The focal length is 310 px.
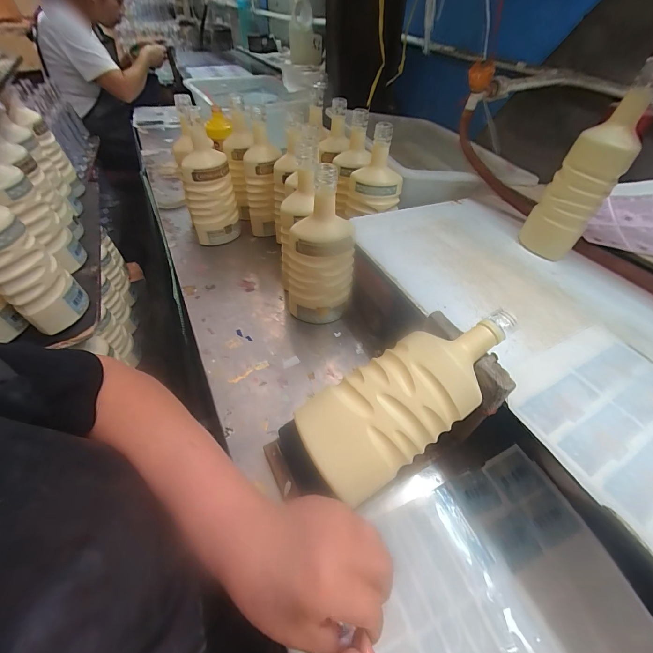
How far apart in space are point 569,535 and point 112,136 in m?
1.688

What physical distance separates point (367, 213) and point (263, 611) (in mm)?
586

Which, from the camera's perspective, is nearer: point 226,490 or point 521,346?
point 226,490

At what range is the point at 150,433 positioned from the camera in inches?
10.69

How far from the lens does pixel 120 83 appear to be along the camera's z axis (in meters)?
1.034

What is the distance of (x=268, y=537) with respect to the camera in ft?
0.710

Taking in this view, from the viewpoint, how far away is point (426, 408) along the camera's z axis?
0.292m

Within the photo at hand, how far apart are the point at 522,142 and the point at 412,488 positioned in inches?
34.02

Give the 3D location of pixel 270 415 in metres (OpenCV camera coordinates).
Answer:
(-0.079, 0.127, 0.436)

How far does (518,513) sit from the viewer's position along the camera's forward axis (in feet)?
1.177

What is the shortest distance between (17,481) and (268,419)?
0.276 metres

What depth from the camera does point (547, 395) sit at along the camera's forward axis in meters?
0.329

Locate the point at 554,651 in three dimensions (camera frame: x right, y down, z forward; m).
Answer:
(0.211, 0.301, 0.283)

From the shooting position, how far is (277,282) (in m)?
0.628

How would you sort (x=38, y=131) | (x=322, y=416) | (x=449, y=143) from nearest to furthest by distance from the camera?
(x=322, y=416) → (x=38, y=131) → (x=449, y=143)

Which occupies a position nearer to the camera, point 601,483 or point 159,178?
point 601,483

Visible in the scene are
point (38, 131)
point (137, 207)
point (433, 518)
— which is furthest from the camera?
point (137, 207)

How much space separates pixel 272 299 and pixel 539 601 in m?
0.540

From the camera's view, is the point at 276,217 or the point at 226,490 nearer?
the point at 226,490

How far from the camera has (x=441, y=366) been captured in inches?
12.04

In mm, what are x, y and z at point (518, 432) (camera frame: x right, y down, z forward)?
(246, 136, 393)

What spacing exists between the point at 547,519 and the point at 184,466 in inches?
15.59

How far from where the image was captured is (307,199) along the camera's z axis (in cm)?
47.8
